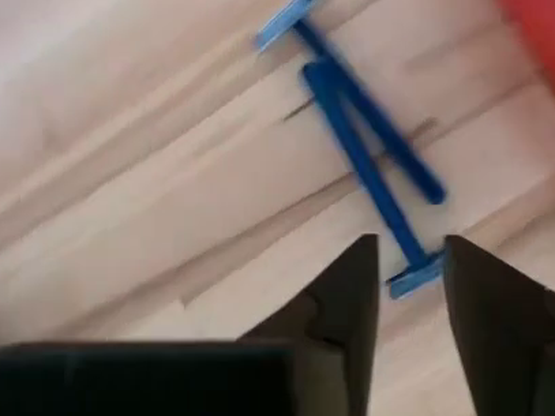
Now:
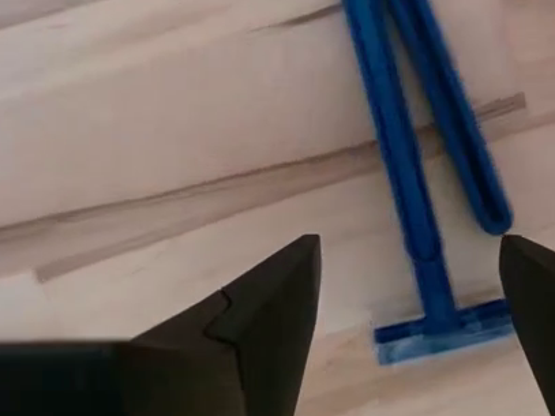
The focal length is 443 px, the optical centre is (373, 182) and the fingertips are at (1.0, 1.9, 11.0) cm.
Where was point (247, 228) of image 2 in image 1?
[294, 241]
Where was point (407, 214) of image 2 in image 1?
[381, 208]
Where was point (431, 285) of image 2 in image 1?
[407, 246]
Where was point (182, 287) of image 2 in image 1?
[267, 289]
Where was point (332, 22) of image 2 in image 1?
[311, 109]
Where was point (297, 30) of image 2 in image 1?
[293, 119]
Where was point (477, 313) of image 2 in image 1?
[438, 254]
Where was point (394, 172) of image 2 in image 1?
[368, 186]
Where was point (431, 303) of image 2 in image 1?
[411, 256]
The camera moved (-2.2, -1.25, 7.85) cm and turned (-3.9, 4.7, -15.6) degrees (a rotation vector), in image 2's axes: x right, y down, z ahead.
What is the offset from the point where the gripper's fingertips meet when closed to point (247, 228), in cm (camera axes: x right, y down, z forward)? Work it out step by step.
Same point in image 1: (294, 241)
Lens distortion: small
Corrected for the turn = (294, 241) rotated by (3.9, -4.7, 15.6) degrees = (248, 183)
Shift in y = 183 - 228 = -45 px
Pixels from centre = 183 - 182 = 1 px
Depth = (focal length · move down - pixels from centre · move ahead) / shift = (443 · (-1.25) - 1 · 7.85) / (-45) = (-553.75 - 7.85) / (-45) = -561.6 / (-45) = 12.5 cm
Right of the camera = (x - centre x) · depth / focal length = (247 - 373) · 12.5 / 443 = -3.6 cm
Down from the camera = (y - centre y) · depth / focal length = (228 - 182) · 12.5 / 443 = 1.3 cm
Offset = (right, down, depth) - fingertips = (-3.6, 1.3, 12.5) - (1.0, 1.9, 11.0) = (-4.6, -0.6, 1.5) cm
Between the fingers? no
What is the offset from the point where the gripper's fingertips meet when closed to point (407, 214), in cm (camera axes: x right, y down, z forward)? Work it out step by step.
Same point in image 1: (381, 208)
Lens distortion: small
Corrected for the turn = (381, 208) rotated by (3.9, -4.7, 15.6) degrees = (342, 174)
Shift in x = 342 - 407 = -65 px
Pixels from centre = 342 - 373 = -31 px
Depth = (focal length · move right - pixels from centre · move ahead) / shift = (443 · (-2.2) - (-31) · 7.85) / (-65) = (-974.6 - (-243.35)) / (-65) = -731.25 / (-65) = 11.2 cm
Right of the camera = (x - centre x) · depth / focal length = (407 - 373) · 11.2 / 443 = 0.9 cm
Down from the camera = (y - centre y) · depth / focal length = (214 - 182) · 11.2 / 443 = 0.8 cm
Offset = (right, down, depth) - fingertips = (0.9, 0.8, 11.2) - (1.0, 1.9, 11.0) = (-0.1, -1.1, 0.2) cm
Between the fingers? maybe
